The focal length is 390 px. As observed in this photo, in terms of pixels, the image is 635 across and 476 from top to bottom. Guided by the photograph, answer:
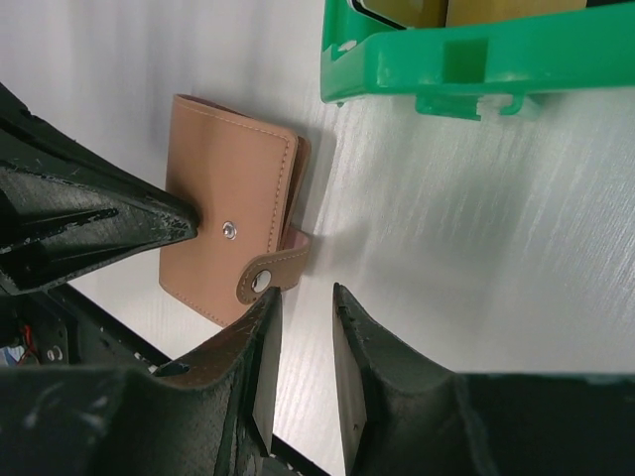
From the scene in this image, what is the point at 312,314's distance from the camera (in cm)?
18.9

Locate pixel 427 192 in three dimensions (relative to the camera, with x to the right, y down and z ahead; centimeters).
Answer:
(4.2, -1.8, 14.7)

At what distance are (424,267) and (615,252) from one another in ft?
0.202

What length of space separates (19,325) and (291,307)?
1.015ft

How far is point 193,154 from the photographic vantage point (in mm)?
181

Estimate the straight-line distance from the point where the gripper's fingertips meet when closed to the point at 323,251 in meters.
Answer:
0.034

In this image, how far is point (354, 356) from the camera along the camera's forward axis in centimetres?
8.5

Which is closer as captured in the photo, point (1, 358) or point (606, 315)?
point (606, 315)

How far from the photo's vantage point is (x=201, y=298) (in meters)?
0.208

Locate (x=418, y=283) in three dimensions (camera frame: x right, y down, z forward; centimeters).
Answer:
(4.1, 1.7, 15.7)

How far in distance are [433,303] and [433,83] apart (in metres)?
0.107

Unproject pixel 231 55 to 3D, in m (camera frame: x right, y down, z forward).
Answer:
(-0.041, -0.088, 0.183)

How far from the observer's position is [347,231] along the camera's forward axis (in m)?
0.169

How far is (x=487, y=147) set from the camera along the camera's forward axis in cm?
13.3

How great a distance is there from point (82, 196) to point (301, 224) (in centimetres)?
9.5

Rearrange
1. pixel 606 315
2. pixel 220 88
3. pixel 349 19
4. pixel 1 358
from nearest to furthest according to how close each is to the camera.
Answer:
pixel 349 19 → pixel 606 315 → pixel 220 88 → pixel 1 358

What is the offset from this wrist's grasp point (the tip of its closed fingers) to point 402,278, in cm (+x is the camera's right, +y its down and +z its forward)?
(3.9, -0.5, 1.1)

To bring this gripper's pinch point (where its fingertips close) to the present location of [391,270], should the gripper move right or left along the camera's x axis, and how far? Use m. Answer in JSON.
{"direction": "right", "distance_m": 0.034}

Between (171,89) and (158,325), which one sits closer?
(171,89)

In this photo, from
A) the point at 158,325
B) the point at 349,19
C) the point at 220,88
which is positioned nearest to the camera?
the point at 349,19

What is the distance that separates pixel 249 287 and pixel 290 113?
7.9 centimetres

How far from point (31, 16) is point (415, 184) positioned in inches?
11.68

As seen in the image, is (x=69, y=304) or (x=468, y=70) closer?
(x=468, y=70)

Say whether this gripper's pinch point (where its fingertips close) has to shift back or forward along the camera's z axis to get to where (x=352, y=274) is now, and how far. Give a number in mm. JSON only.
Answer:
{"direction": "forward", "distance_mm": 24}

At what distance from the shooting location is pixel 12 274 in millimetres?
165

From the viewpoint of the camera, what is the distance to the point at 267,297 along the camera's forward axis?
127 mm

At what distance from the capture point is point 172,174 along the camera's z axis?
0.195m
